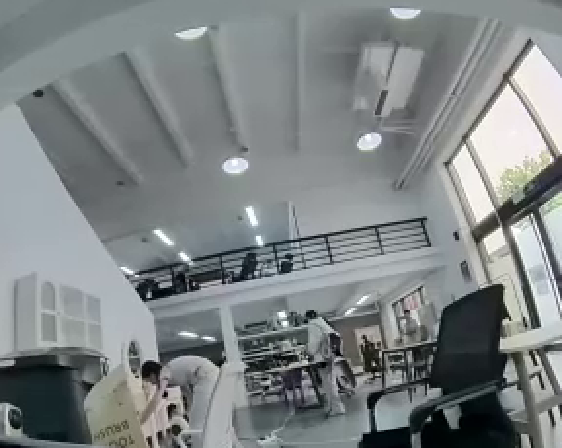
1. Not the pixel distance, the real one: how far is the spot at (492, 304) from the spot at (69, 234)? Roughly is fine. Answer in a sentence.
As the crow flies, the spot at (492, 304) to the spot at (69, 234) is 3.7 meters.
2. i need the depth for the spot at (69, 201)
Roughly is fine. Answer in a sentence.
The scene depth at the spot at (69, 201) is 3.1 meters.
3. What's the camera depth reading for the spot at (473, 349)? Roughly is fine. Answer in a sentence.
The range from the camera to the spot at (473, 349) is 0.9 meters.
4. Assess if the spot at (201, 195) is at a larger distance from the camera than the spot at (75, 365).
yes
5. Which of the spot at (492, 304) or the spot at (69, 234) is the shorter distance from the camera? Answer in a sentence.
From the camera's viewpoint, the closer of the spot at (492, 304) and the spot at (69, 234) is the spot at (492, 304).
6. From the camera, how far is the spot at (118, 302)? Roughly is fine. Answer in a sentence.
The spot at (118, 302) is at a depth of 3.5 meters.
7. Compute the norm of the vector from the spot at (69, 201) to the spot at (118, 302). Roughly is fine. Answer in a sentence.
distance from the spot at (69, 201) to the spot at (118, 302) is roughly 1.4 meters
